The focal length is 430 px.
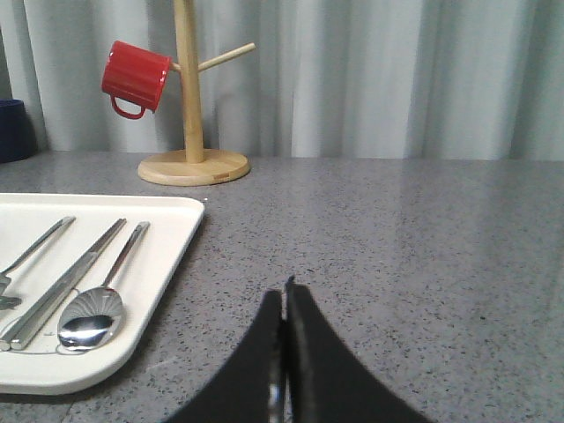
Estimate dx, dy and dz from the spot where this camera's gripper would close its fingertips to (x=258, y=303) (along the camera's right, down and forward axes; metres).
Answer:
(-0.017, 0.040, 0.188)

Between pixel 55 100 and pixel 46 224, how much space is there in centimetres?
32.7

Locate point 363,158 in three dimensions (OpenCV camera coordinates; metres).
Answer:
(0.130, -0.067, 0.671)

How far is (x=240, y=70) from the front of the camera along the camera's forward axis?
24.97 inches

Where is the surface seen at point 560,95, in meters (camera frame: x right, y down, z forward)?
(0.406, -0.152, 0.630)

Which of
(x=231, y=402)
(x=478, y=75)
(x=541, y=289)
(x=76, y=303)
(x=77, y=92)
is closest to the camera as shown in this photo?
(x=231, y=402)

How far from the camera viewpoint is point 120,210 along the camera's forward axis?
45.5cm

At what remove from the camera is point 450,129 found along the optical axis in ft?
2.165

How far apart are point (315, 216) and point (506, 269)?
0.181 metres

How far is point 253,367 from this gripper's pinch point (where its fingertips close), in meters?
0.040

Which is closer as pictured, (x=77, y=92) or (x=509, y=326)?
(x=509, y=326)

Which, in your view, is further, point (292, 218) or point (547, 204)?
point (547, 204)

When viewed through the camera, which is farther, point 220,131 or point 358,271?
point 220,131

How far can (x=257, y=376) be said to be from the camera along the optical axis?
0.241 feet

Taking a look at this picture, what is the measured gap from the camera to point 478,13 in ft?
1.952

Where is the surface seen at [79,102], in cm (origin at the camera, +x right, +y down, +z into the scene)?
(-31.0, -15.3, 67.9)

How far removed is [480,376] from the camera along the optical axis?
0.794ft

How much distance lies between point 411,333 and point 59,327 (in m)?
0.218

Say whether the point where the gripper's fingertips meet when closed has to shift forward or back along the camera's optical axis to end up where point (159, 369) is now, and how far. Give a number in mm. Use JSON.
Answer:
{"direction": "forward", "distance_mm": 128}

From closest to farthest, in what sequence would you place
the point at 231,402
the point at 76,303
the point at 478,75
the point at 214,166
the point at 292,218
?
1. the point at 231,402
2. the point at 76,303
3. the point at 292,218
4. the point at 214,166
5. the point at 478,75

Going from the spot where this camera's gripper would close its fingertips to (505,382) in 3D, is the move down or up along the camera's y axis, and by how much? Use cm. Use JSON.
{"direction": "down", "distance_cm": 6.7}

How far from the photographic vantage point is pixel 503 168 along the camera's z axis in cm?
62.5

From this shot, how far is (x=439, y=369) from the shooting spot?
0.247 meters

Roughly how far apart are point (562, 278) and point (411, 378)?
0.184 m

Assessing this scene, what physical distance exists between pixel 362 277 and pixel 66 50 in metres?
0.566

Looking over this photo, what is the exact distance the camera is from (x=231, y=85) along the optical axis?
2.112 ft

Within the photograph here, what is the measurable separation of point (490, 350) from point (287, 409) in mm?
218
